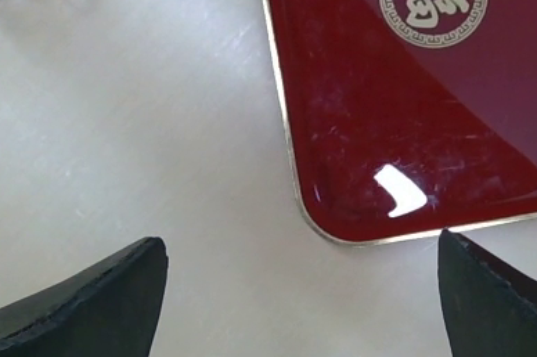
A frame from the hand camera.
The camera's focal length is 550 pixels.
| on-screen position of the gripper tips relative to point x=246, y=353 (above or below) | above |
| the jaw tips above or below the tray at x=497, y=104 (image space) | below |
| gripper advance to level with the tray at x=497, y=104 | 4.9 inches |
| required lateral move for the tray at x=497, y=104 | right |
